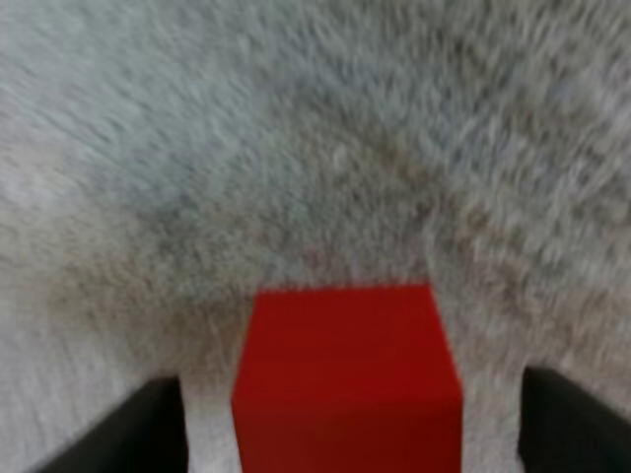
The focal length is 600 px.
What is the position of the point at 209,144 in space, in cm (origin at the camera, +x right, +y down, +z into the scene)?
(-2.2, -2.0, 11.7)

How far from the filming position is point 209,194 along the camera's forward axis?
0.400 ft

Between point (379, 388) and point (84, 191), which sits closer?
point (379, 388)

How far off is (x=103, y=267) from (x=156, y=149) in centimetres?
3.0

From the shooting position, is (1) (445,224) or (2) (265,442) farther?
(1) (445,224)

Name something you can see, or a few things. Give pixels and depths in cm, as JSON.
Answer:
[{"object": "red cube", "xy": [345, 385], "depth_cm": 10.0}]

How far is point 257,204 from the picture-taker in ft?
0.401

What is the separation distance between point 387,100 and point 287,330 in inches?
1.89

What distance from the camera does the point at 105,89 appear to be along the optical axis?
11.4 centimetres

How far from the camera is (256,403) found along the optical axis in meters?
0.098

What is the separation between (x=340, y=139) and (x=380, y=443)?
0.056m

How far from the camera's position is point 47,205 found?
0.124 m

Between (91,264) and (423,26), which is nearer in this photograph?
(423,26)

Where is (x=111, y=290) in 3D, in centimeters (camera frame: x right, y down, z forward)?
(-4.6, 1.0, 13.2)

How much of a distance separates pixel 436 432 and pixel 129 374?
0.078 metres

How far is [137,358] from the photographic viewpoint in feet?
0.461

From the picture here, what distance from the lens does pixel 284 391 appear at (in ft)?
0.327

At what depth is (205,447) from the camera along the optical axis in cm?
15.7
